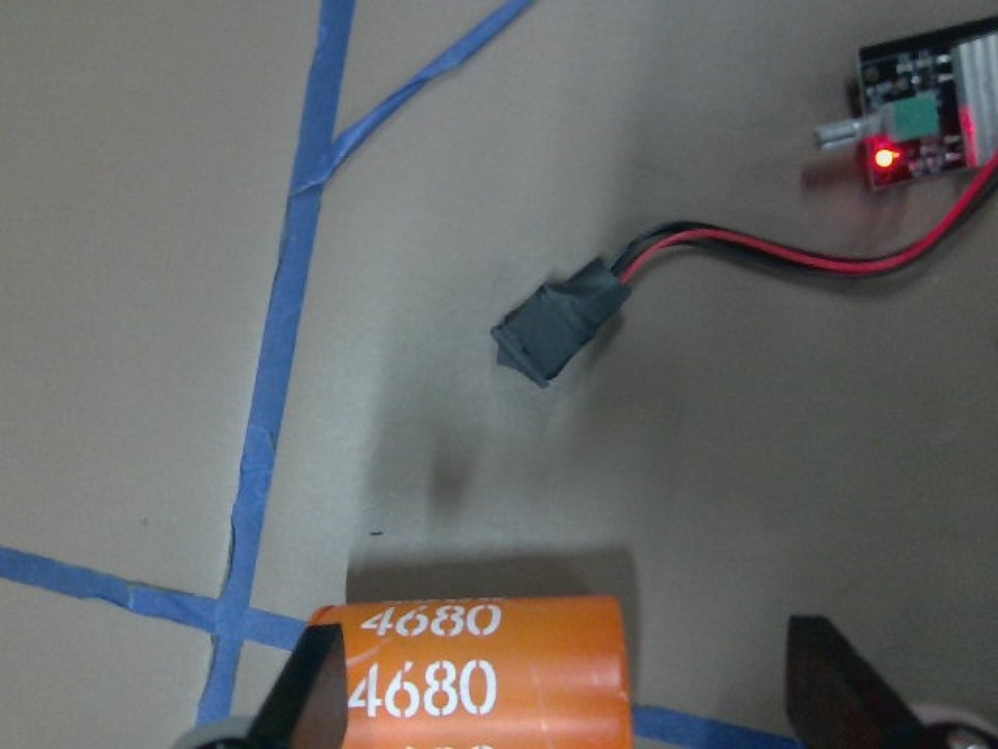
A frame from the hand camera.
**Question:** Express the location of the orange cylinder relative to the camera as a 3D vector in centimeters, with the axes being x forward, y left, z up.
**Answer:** [17.1, 0.8, -6.9]

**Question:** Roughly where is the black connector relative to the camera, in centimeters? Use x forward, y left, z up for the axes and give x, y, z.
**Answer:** [19.1, -1.1, 1.2]

